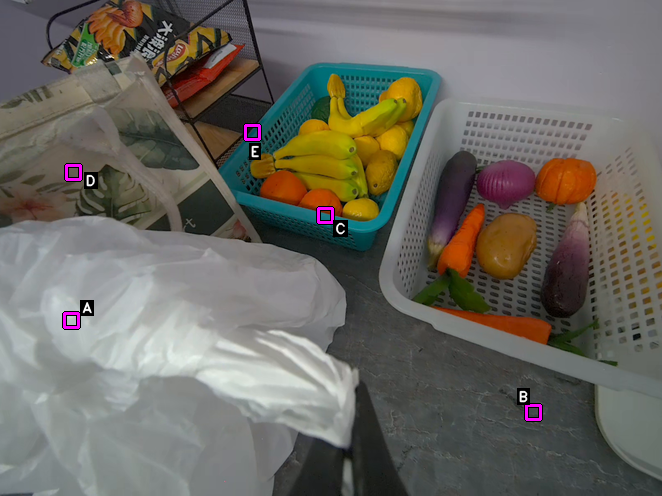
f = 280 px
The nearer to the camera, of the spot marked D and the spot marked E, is the spot marked D.
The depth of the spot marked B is 28.7 centimetres.
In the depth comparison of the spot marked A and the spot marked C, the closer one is the spot marked A.
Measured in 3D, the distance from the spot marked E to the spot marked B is 50.6 centimetres.
